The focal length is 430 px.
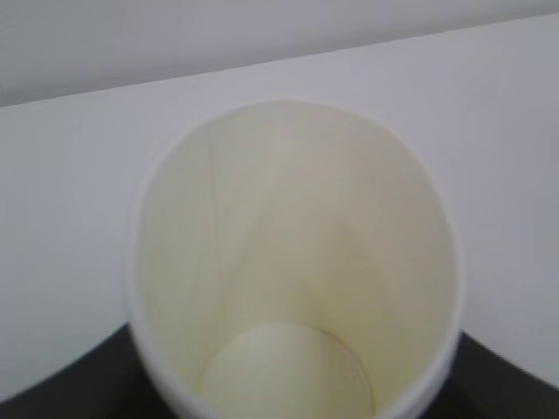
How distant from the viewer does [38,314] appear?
0.175m

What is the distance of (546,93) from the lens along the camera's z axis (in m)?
0.299

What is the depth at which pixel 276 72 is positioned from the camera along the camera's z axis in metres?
0.349

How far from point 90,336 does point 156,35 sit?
0.255 m

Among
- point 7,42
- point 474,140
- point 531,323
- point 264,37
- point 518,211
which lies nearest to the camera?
point 531,323

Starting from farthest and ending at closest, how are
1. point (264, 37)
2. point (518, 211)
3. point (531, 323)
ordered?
point (264, 37) > point (518, 211) > point (531, 323)

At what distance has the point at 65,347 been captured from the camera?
16.2 cm

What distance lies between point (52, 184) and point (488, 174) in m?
0.240

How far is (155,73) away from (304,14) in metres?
0.137

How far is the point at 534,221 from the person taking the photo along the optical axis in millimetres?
203

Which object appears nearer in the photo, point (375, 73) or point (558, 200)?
point (558, 200)

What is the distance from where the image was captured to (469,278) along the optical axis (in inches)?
7.09

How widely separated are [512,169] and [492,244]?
0.062 metres

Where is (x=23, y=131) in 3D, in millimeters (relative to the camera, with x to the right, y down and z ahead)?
(-172, -43, 292)

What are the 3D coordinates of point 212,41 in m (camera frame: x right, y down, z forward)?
(-0.056, -0.129, 0.361)

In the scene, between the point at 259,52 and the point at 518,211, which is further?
the point at 259,52

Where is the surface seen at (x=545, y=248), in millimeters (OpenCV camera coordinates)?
(117, 23, 190)

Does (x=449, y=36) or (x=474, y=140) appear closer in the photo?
(x=474, y=140)

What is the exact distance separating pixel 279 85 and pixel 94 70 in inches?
5.89

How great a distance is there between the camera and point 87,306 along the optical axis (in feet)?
0.579

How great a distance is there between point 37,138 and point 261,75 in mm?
167

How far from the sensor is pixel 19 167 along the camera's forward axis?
0.847ft

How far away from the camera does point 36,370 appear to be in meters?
0.156
